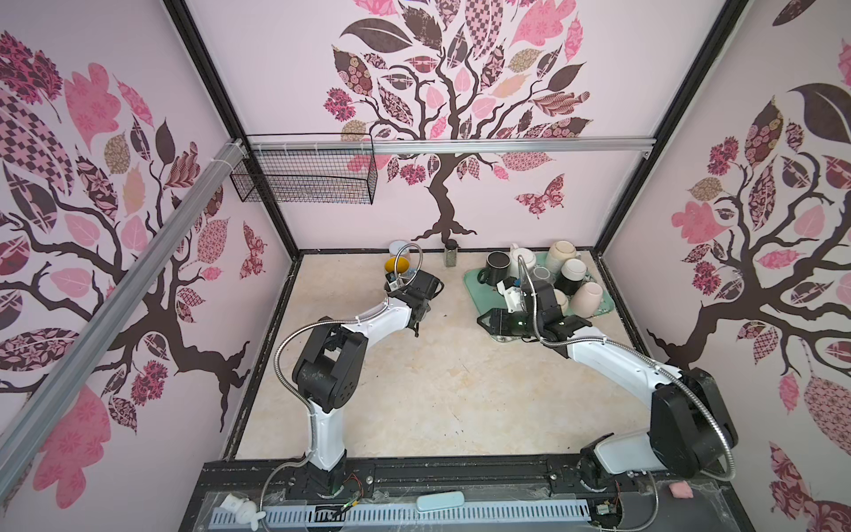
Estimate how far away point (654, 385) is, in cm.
46.4
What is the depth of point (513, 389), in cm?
89.5
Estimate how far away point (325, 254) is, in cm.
123.7
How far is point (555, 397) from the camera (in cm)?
88.9
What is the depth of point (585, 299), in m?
0.997
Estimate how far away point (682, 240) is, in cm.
87.5
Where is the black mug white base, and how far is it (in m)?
(573, 272), 1.034 m
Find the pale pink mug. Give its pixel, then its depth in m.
(588, 299), 0.988 m
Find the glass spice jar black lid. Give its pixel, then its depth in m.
(451, 245), 1.129 m
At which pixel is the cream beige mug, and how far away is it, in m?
(562, 250), 1.106 m
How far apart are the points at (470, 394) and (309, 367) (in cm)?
50.3
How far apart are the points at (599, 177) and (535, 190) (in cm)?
21.2
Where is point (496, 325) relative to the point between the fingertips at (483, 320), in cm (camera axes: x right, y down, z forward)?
1.8, 0.1, -8.7
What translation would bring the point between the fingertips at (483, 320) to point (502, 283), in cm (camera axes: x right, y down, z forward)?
4.1, -10.2, -5.2
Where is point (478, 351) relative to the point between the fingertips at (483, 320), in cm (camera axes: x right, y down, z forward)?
0.0, 10.5, 10.3
